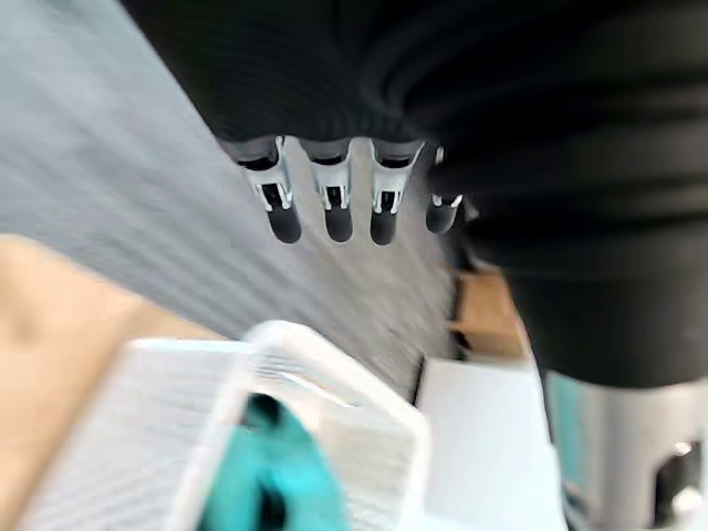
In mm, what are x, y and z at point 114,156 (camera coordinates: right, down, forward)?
(-528, -253, 710)

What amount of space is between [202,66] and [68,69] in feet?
2.868

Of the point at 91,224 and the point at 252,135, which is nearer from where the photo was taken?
the point at 252,135

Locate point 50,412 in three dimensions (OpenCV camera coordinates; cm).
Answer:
(-20.3, 8.8, 21.5)

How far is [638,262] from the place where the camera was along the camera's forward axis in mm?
56

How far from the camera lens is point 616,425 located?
0.267ft

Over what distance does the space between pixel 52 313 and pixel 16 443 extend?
8.0 centimetres

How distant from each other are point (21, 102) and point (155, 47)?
825 mm

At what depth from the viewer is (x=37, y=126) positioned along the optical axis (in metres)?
0.620

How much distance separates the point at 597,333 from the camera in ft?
0.232

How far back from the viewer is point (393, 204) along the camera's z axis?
17.2 centimetres

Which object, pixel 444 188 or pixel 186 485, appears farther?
pixel 186 485

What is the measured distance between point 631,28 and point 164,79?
0.980 m

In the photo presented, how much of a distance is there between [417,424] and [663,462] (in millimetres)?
304

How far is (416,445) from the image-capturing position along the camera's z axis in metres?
0.367

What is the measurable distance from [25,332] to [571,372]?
288 millimetres

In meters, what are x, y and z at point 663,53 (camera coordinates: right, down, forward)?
(0.039, -0.029, 0.043)

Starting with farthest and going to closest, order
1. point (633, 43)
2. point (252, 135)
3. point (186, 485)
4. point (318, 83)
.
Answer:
point (186, 485), point (252, 135), point (318, 83), point (633, 43)

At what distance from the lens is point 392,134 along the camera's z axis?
3.49 inches

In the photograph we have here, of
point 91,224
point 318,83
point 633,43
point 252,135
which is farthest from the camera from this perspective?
point 91,224

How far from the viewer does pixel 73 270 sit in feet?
0.734

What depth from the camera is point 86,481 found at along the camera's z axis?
19.5 centimetres

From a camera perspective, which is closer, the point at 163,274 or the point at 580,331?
the point at 580,331
